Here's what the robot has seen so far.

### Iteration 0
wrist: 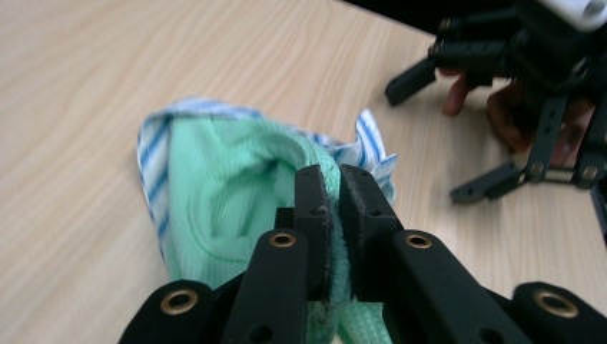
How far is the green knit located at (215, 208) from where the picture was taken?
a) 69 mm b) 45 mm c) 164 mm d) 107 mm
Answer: c
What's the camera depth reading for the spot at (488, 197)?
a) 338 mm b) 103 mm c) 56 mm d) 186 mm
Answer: d
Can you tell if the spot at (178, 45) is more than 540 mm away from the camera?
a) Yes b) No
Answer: b

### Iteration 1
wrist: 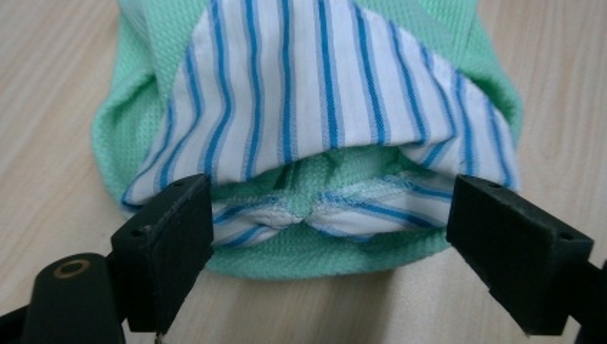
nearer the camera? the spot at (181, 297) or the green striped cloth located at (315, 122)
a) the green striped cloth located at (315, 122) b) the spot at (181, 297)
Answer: b
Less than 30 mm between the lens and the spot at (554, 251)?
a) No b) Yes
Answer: a
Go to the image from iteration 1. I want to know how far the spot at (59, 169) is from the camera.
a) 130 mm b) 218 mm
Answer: a
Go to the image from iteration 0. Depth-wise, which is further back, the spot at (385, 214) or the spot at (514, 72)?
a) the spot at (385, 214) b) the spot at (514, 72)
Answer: b
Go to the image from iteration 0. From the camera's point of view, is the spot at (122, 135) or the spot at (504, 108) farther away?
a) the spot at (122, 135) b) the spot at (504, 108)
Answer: b
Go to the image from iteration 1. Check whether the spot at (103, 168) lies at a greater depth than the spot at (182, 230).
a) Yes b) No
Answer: a
